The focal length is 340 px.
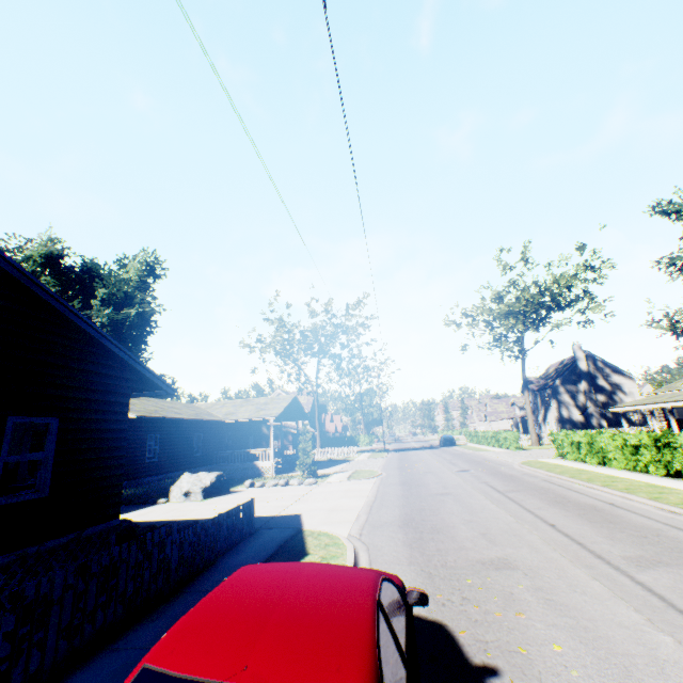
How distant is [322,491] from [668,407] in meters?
28.9

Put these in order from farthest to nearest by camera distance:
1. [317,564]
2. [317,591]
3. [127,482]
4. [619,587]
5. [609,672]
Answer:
[127,482], [619,587], [609,672], [317,564], [317,591]

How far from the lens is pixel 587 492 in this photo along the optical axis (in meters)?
13.1

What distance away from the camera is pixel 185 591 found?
653 cm

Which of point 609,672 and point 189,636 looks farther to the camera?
point 609,672

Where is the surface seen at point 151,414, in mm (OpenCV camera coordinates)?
(-10895, 4181, 19531)

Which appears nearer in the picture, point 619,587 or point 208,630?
point 208,630

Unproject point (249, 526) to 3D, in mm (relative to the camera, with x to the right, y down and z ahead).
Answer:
(-2758, 5532, 10203)

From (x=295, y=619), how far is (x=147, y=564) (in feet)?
17.7

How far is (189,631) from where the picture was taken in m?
2.17

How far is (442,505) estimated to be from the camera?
41.0ft

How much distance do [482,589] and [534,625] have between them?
1235mm

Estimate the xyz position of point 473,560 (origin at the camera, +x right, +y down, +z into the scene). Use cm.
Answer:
(281, 467, 727)

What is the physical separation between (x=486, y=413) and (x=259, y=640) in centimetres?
7864

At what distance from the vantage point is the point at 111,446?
349 inches

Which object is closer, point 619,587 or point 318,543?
point 619,587

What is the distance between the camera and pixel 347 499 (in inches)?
571

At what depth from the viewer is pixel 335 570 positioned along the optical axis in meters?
3.06

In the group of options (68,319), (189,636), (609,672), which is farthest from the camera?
(68,319)

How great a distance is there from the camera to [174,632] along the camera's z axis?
2.18m

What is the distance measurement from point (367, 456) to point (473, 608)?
115 ft

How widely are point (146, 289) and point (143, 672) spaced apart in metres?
48.7

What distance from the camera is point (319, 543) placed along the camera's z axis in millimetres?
8812
